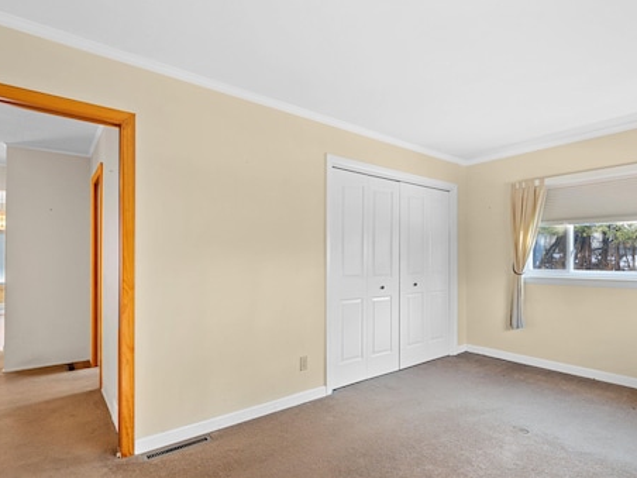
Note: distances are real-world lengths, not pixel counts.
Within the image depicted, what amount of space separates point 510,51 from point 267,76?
169cm

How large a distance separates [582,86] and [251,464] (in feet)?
11.7

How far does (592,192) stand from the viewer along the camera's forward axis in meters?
3.68

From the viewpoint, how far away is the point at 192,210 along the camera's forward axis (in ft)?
9.63

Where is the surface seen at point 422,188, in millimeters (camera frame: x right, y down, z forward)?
(1250, -602, 4502)

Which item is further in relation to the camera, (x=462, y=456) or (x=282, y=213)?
(x=282, y=213)

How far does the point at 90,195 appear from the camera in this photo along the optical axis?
201 inches

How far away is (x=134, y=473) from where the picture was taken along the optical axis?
2.41 meters

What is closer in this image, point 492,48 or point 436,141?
point 492,48

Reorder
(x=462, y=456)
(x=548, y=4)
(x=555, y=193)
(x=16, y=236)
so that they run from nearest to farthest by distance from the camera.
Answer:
(x=548, y=4)
(x=462, y=456)
(x=555, y=193)
(x=16, y=236)

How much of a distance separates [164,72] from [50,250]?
3163mm

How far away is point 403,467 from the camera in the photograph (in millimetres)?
2274

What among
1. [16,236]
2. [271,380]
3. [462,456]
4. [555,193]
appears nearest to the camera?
[462,456]

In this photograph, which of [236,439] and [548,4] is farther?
[236,439]

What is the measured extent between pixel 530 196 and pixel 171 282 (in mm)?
3705

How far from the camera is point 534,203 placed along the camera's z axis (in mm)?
4086

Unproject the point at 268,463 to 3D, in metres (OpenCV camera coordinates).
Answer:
(-0.30, 1.39, 2.42)

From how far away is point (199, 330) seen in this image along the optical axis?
115 inches

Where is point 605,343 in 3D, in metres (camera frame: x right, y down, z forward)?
(2.88, 1.05, 3.52)

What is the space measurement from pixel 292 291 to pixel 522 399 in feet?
7.36

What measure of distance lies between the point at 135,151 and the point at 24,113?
5.85 feet

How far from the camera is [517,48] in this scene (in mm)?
2339

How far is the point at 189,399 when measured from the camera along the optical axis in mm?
2860
